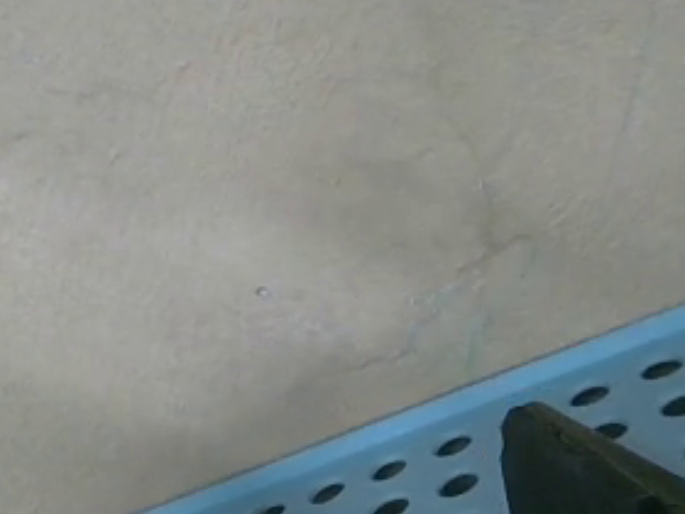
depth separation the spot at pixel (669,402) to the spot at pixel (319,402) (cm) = 3.3
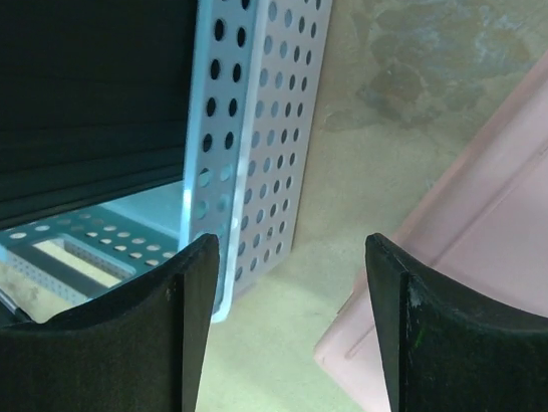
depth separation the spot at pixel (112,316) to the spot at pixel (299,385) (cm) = 22.7
